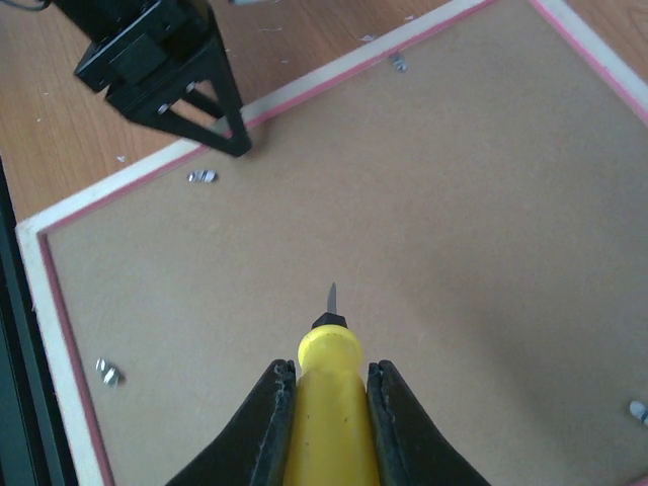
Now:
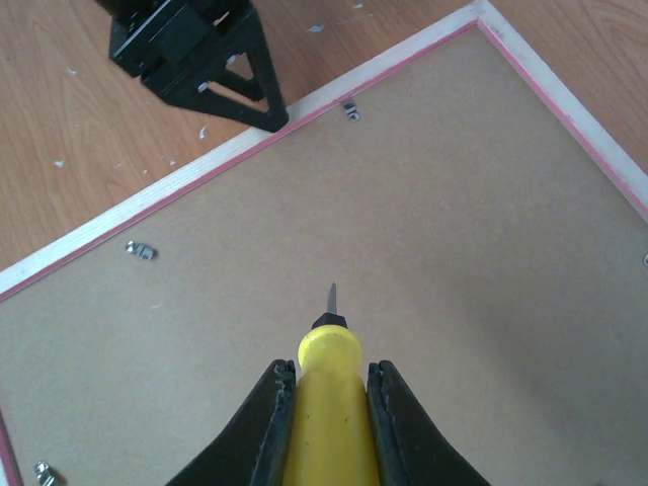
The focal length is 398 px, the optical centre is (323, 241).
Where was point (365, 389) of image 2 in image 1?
on the gripper
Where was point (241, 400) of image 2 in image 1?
hidden
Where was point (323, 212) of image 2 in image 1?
[375, 209]
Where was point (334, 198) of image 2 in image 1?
[386, 197]
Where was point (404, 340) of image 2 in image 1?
[455, 336]
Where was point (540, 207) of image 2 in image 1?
[592, 210]
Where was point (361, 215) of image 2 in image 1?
[413, 213]
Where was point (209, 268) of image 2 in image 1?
[262, 260]
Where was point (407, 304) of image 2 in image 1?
[458, 301]
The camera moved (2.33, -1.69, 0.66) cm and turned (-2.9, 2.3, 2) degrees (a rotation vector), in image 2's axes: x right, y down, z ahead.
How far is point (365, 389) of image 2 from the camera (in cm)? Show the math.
Match in image 1: it moves with the camera, so can't triangulate
Estimated depth ~ 7.8 cm
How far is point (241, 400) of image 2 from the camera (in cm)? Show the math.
Match in image 1: hidden, so can't triangulate
Estimated depth ~ 23.9 cm
